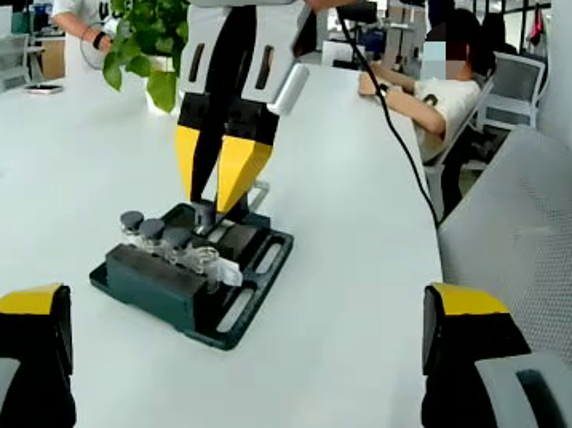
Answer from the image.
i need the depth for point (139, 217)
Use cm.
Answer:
Approx. 24.7 cm.
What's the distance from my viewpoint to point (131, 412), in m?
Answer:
Approx. 0.174 m.
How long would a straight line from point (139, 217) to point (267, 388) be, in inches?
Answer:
Approx. 6.3 in.
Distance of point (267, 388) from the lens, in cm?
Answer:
Approx. 21.1 cm.
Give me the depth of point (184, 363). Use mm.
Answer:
Approx. 218 mm.
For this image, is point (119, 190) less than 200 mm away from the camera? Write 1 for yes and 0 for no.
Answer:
0
